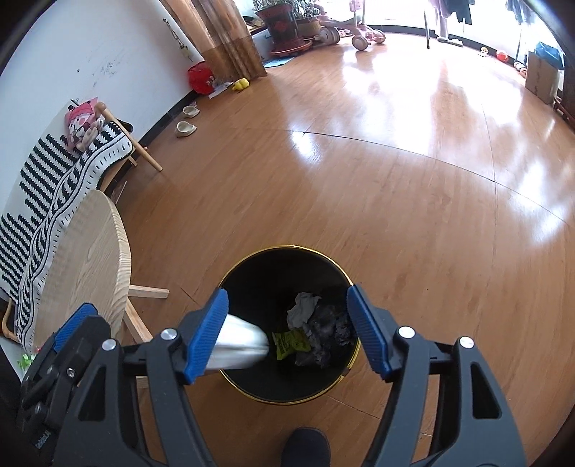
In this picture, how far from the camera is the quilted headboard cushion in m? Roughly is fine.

Not in frame.

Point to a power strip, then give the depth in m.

Not in view.

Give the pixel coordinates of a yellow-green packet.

column 291, row 343

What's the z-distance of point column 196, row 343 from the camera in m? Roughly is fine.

0.07

